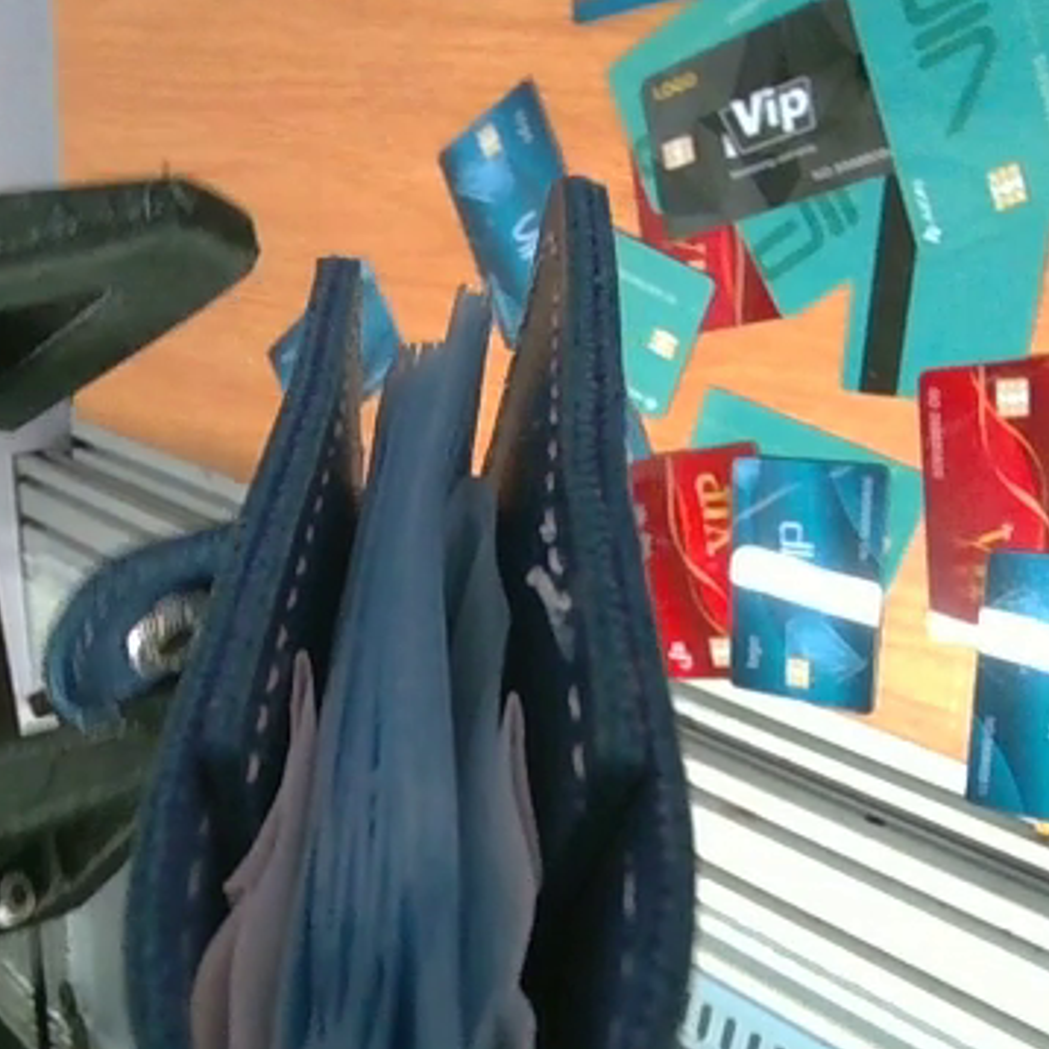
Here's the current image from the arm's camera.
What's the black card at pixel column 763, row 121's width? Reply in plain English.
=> The black card at pixel column 763, row 121 measures 7.1 centimeters across.
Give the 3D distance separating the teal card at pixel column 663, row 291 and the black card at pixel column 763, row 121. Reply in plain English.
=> The Euclidean distance from the teal card at pixel column 663, row 291 to the black card at pixel column 763, row 121 measures 6.3 centimeters.
